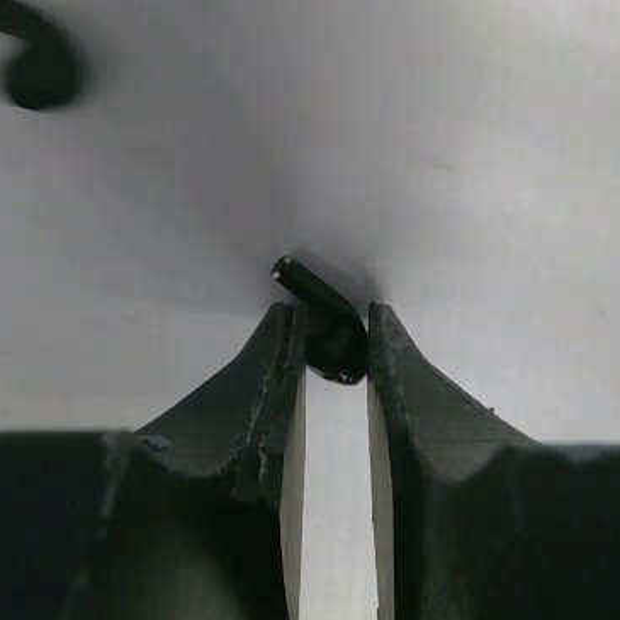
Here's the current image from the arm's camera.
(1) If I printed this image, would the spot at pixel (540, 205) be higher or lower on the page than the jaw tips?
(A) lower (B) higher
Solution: B
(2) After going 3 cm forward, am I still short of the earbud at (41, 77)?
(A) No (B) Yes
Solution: A
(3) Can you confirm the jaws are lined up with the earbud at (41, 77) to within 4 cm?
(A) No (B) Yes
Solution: A
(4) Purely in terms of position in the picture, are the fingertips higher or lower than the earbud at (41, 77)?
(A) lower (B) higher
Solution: A
